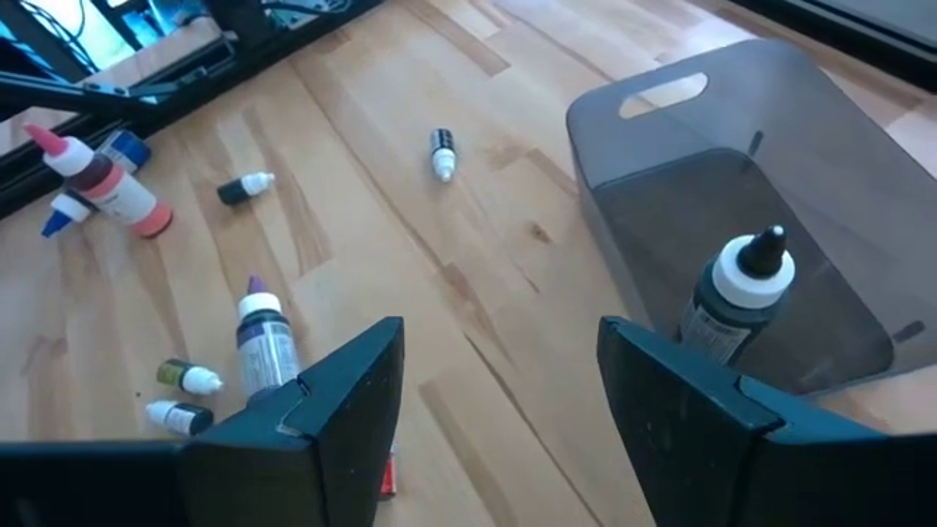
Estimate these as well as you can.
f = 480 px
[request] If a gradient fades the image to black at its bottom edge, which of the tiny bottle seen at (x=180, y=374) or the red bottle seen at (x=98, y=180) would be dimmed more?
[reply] The tiny bottle.
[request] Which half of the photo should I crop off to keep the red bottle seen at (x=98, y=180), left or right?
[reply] Right.
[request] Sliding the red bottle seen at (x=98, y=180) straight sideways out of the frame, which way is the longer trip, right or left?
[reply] Right.
